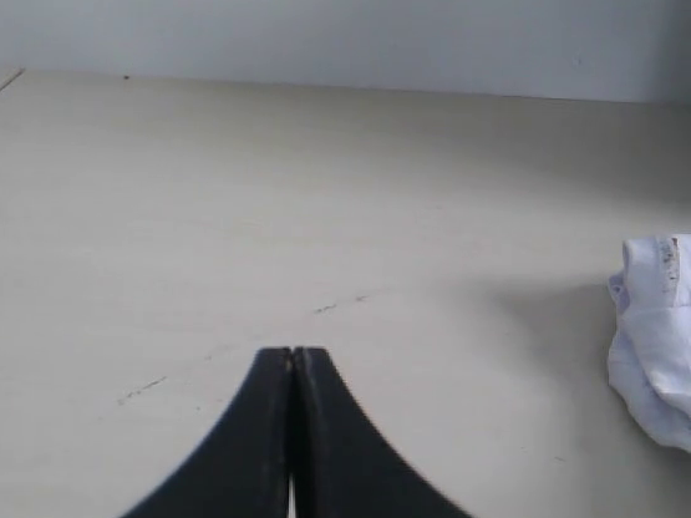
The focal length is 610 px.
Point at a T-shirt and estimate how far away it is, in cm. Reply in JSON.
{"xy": [655, 331], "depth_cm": 30.9}
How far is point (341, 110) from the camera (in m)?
0.620
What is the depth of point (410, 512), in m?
0.066
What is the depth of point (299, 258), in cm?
42.0
